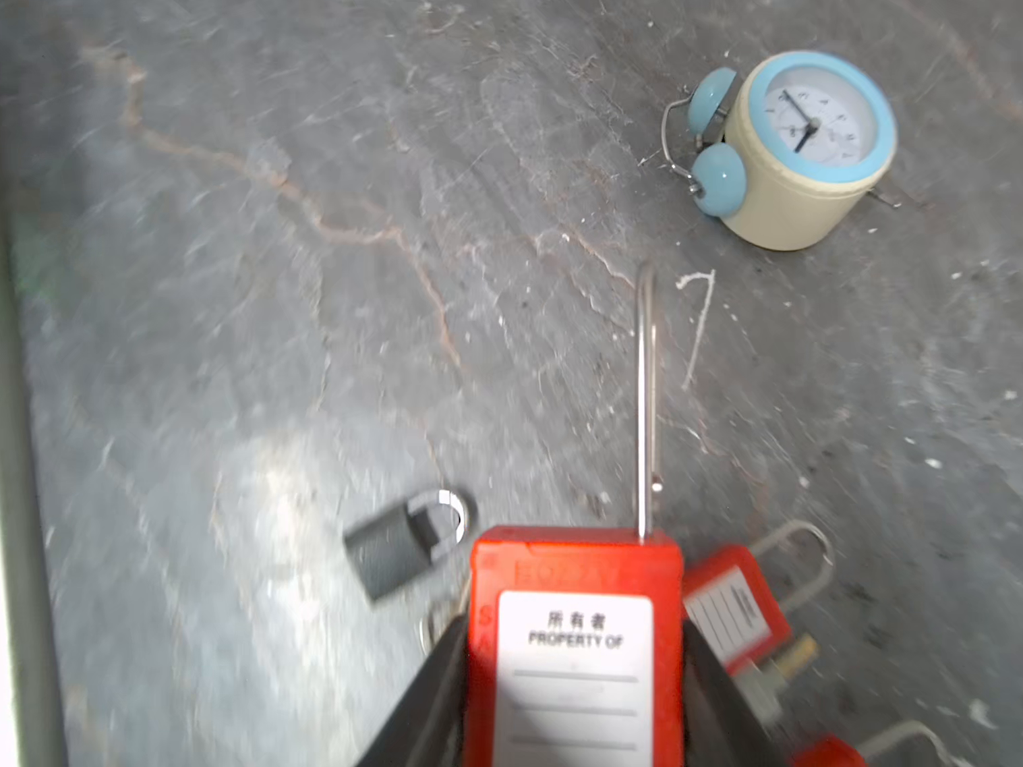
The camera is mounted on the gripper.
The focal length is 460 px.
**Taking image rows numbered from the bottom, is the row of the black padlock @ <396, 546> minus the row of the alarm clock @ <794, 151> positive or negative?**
negative

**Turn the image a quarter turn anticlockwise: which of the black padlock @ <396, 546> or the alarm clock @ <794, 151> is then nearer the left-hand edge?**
the alarm clock

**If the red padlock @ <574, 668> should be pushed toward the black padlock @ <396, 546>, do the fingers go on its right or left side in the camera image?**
right

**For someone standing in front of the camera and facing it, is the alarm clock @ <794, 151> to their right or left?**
left

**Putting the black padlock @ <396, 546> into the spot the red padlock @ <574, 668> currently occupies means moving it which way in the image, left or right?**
right

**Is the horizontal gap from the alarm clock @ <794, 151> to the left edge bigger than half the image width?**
yes

